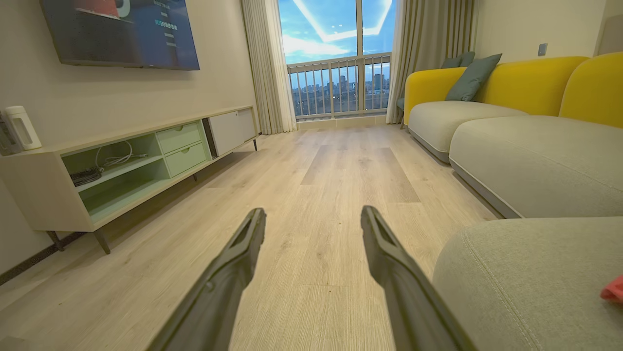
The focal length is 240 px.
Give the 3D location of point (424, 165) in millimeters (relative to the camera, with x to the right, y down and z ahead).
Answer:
(842, -74, 1794)

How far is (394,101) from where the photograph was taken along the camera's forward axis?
11.590ft

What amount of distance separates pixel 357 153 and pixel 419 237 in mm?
1376

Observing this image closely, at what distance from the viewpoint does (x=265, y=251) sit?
1.042 metres

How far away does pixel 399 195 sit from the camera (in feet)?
4.574

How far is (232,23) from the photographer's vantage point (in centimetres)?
296.6

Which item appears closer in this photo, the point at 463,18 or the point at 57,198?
the point at 57,198

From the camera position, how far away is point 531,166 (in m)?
0.831

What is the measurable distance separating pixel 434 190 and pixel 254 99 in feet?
9.345

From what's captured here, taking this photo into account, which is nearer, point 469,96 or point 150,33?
point 150,33

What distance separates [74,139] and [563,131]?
227.9cm

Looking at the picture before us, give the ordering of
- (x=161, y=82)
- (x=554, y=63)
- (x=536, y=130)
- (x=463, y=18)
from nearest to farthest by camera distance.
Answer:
(x=536, y=130) → (x=554, y=63) → (x=161, y=82) → (x=463, y=18)

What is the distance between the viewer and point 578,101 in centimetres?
123.8

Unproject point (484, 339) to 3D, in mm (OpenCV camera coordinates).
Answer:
(229, 216, 312)

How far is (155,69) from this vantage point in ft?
5.807

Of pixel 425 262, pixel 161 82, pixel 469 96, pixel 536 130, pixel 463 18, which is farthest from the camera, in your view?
pixel 463 18

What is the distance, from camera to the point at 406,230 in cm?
107.9

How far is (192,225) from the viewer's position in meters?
1.326

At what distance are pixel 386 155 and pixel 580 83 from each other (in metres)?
1.244

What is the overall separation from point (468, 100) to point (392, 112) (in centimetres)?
143.3

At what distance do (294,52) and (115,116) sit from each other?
284.6 centimetres

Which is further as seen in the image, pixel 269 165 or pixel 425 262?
pixel 269 165

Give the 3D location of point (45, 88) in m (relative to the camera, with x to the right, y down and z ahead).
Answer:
(-1.282, -0.423, 1.102)
